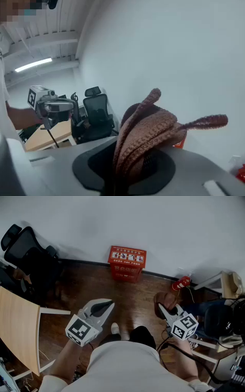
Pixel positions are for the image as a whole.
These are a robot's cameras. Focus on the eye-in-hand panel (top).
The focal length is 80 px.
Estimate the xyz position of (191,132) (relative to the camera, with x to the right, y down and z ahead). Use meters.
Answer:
(0.549, 0.272, 0.451)

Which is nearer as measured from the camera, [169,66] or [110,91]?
[169,66]

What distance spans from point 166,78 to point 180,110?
0.276 m

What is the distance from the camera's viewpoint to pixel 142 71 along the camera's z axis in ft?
2.327

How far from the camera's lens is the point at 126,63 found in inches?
32.52

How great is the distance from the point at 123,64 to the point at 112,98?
1.909 ft

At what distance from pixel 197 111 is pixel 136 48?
750 mm

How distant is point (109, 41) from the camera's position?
925 mm

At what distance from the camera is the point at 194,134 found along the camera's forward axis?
17.11 inches

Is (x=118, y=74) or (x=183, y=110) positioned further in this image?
(x=118, y=74)

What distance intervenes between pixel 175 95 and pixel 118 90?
70.9cm

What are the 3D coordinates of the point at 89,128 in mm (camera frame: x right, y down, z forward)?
(-581, 521, 1243)

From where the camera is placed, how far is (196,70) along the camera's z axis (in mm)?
365

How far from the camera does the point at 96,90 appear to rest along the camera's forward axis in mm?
1413

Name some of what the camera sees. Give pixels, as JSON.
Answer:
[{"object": "cloth", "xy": [148, 131]}]

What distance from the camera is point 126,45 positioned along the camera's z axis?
0.741 m

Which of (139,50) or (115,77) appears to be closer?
(139,50)

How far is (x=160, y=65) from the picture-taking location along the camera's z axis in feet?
1.820
